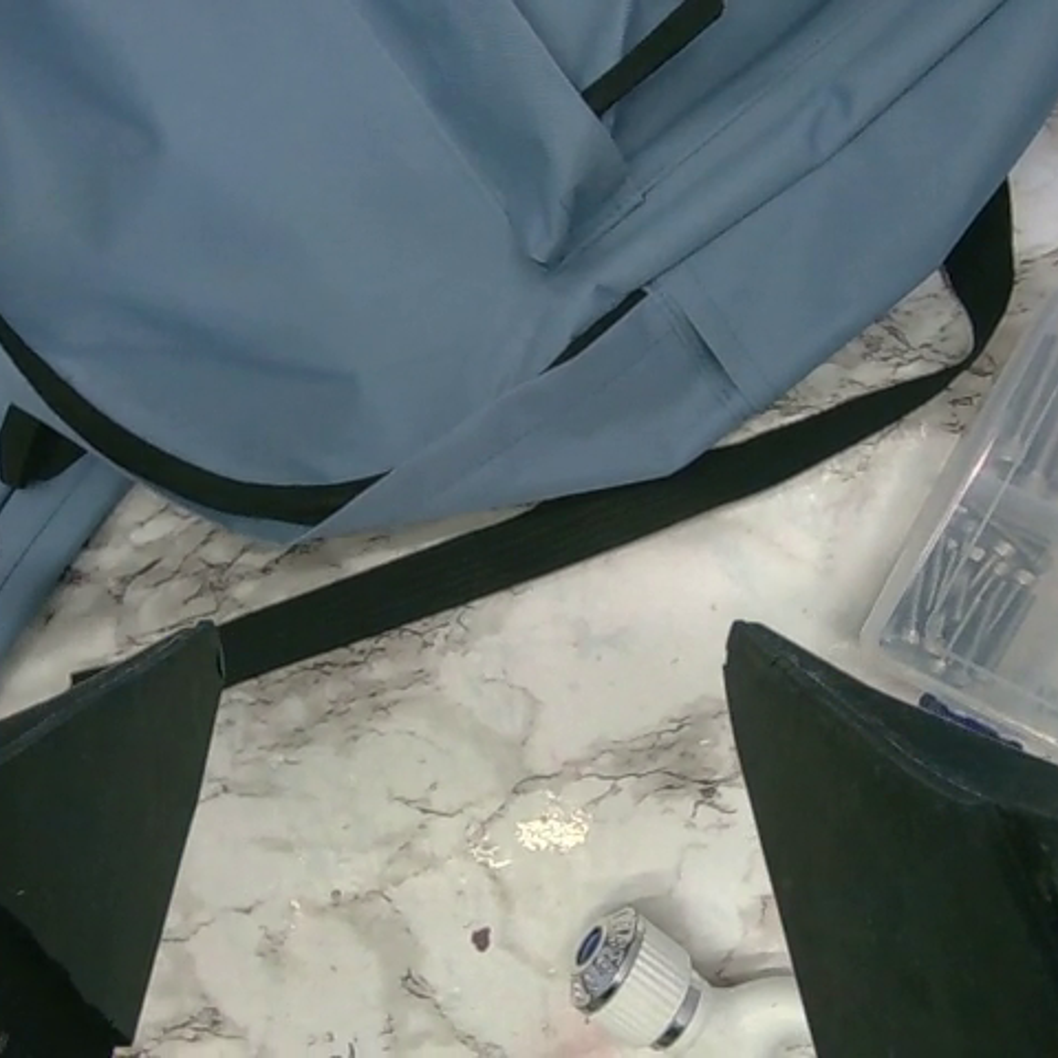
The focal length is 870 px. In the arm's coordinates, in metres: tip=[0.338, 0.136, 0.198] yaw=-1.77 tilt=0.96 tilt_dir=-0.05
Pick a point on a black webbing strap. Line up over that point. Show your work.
Black webbing strap: at (556, 534)
Going straight down, the gripper lands at: (592, 623)
Error right in the image ≈ -0.013 m
Error up in the image ≈ 0.034 m
Image right, in the arm's axes = (cos(yaw), sin(yaw)) = (cos(-1.77), sin(-1.77)) = (-0.198, -0.980)
Image up, in the arm's axes = (-sin(yaw), cos(yaw)) = (0.980, -0.198)
Move = error right × image right + error up × image up = -0.013 × (-0.198, -0.980) + 0.034 × (0.980, -0.198) = (0.036, 0.006) m
Target = tip + move = (0.338, 0.136) + (0.036, 0.006) = (0.374, 0.142) m
Length of the move = √(0.036² + 0.006²) = 0.036 m
Lined up before moving (within 0.02 m)? 0.036 ≥ 0.02, so no
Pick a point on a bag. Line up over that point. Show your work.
Bag: at (316, 270)
Going straight down, the gripper lands at: (592, 623)
Error right in the image ≈ -0.095 m
Error up in the image ≈ 0.132 m
Image right, in the arm's axes = (cos(yaw), sin(yaw)) = (cos(-1.77), sin(-1.77)) = (-0.198, -0.980)
Image up, in the arm's axes = (-sin(yaw), cos(yaw)) = (0.980, -0.198)
Move = error right × image right + error up × image up = -0.095 × (-0.198, -0.980) + 0.132 × (0.980, -0.198) = (0.148, 0.067) m
Target = tip + move = (0.338, 0.136) + (0.148, 0.067) = (0.486, 0.203) m
Length of the move = √(0.148² + 0.067²) = 0.162 m
Lined up before moving (within 0.02 m)? 0.162 ≥ 0.02, so no
